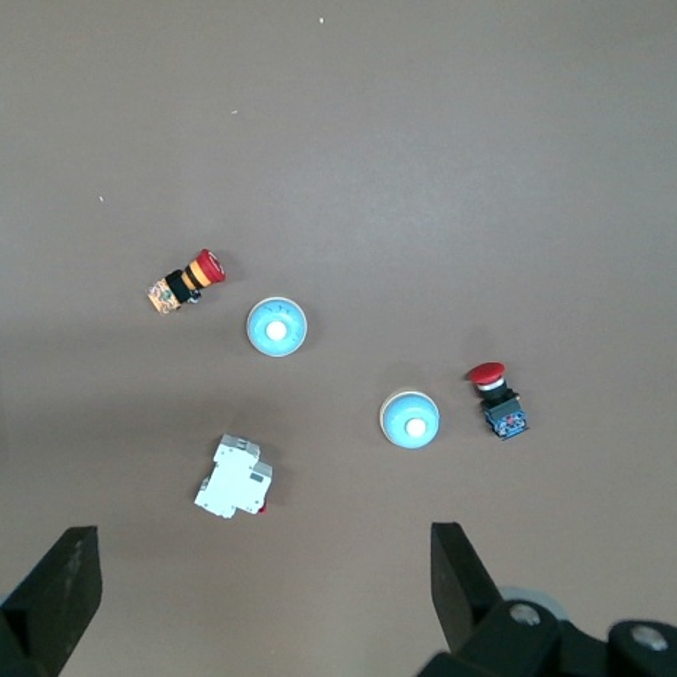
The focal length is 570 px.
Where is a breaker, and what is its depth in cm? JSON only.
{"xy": [233, 478], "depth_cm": 59.5}
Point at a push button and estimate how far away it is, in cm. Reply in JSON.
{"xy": [498, 401], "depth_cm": 60.5}
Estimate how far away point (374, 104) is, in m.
0.582
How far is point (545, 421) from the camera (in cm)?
62.7
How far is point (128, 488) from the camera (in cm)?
63.1
